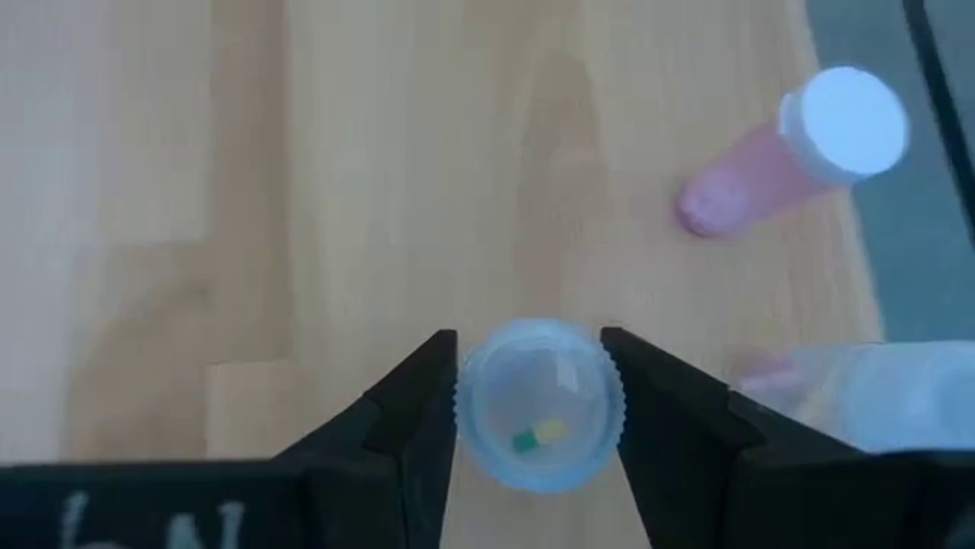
Query: If the ribbed cap near (476, 400) were moved slightly rightward in the frame, would it get farther from the pink bottle near (792, 153) in the image?
Result: no
Query: Sweeping your gaze up the frame from its lower edge, which would you notice first, the pink bottle near (792, 153) or the ribbed cap near (476, 400)?
Result: the ribbed cap
Query: Suppose a bug flipped the camera feed horizontally. Would the pink bottle near (792, 153) then show up to the left or right of the ribbed cap near (476, 400)?
Result: left
